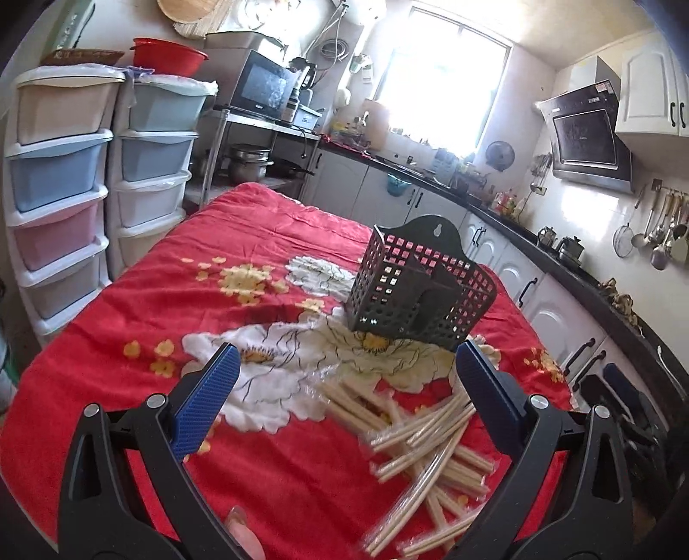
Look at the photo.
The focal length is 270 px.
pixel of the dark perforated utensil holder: (420,284)
